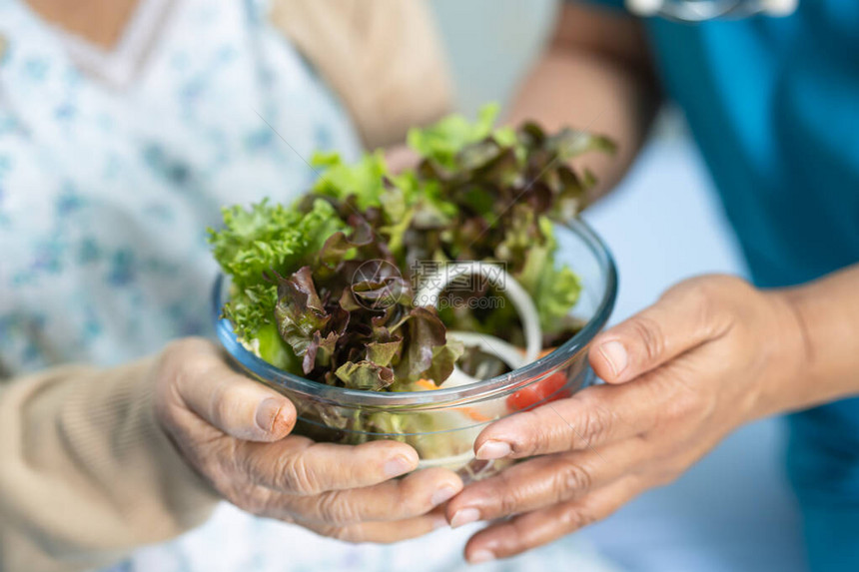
I'd like the distance from the camera to the sliced white onion seen at x=496, y=281. I need it in centimeters.
=> about 47.0 cm
Please give distance of the glass bowl seen at x=452, y=405 from the cherry tomato seen at x=538, y=392. I need it in centimeters.
=> about 4.4 cm
Quick one: depth of the point at x=816, y=347? I need it in centimeters.
=> about 50.6 cm
